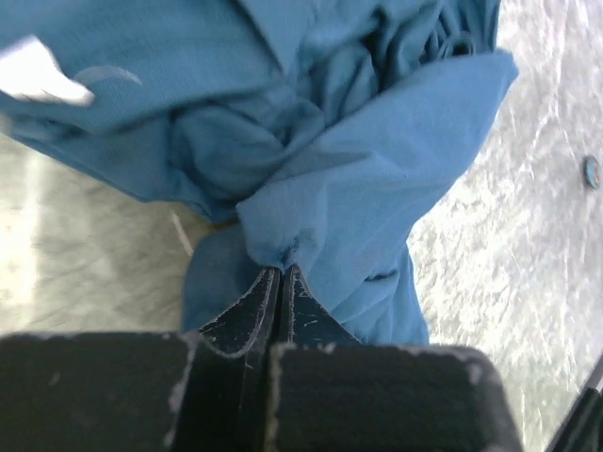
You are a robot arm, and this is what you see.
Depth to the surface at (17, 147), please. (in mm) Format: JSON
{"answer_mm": 145}
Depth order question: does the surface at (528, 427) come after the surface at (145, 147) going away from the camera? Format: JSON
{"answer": true}
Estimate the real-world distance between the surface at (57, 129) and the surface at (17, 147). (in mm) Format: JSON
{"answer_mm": 47}
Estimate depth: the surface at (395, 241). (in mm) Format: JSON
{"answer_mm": 198}
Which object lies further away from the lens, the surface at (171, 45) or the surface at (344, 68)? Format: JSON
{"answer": "surface at (344, 68)"}
